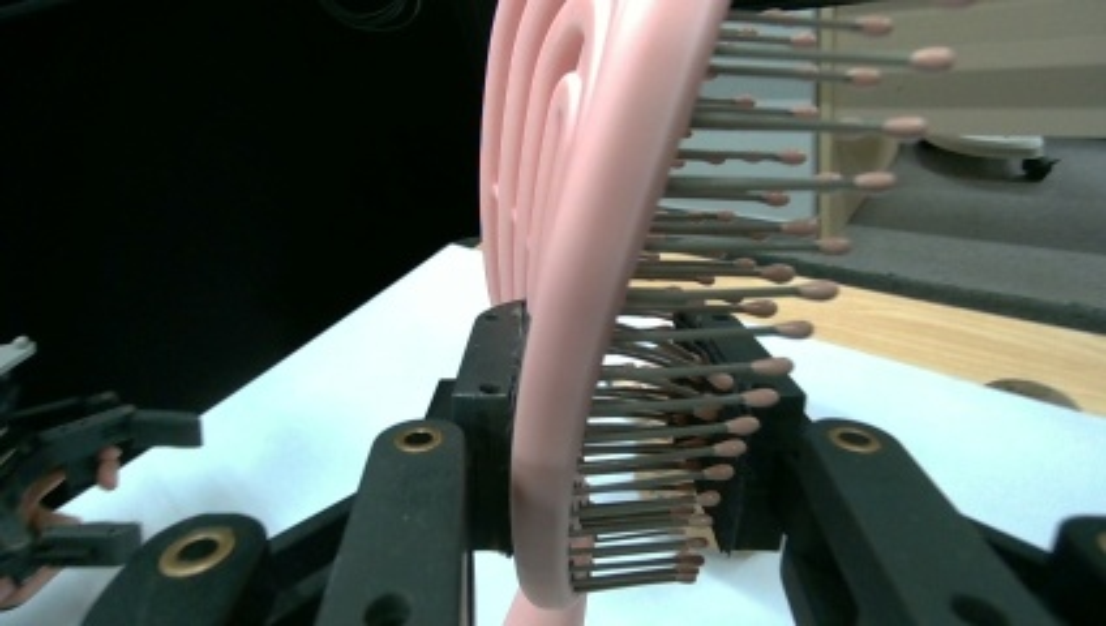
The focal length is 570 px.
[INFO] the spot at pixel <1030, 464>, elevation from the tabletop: 0.0 cm
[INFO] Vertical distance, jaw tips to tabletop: 21.8 cm
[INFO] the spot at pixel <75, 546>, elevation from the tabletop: 10.2 cm
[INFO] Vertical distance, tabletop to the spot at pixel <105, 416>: 10.6 cm
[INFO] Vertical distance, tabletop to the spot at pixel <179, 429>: 8.0 cm
